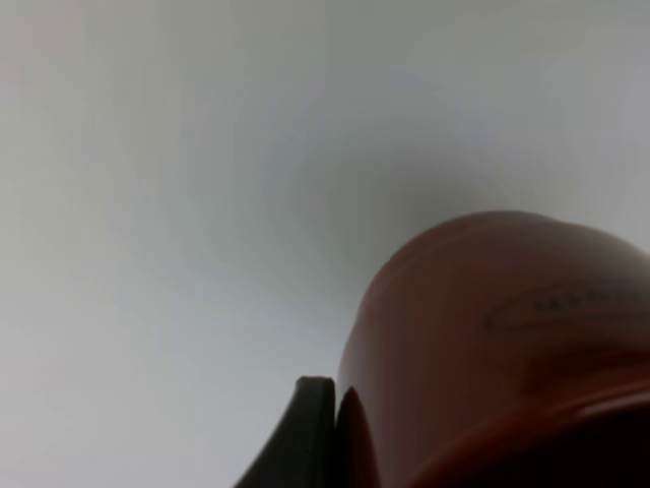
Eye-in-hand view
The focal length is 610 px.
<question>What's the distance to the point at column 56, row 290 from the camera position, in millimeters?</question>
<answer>201 mm</answer>
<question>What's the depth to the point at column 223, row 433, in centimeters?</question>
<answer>21.5 cm</answer>
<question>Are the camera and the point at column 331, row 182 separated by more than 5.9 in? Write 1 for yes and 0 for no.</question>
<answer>1</answer>
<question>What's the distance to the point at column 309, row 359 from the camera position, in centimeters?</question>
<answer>20.8 cm</answer>
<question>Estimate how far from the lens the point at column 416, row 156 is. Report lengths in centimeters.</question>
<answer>18.9 cm</answer>
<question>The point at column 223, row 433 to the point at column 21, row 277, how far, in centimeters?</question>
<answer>8.4 cm</answer>
